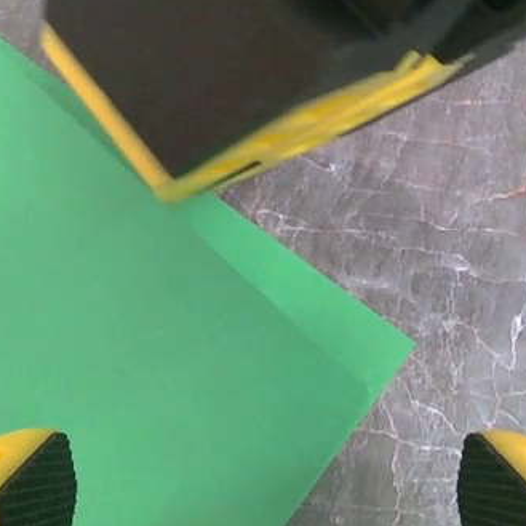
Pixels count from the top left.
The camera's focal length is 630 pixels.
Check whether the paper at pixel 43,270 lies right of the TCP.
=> No.
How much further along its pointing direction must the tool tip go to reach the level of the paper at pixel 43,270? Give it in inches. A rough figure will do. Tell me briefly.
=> 3 in or so.
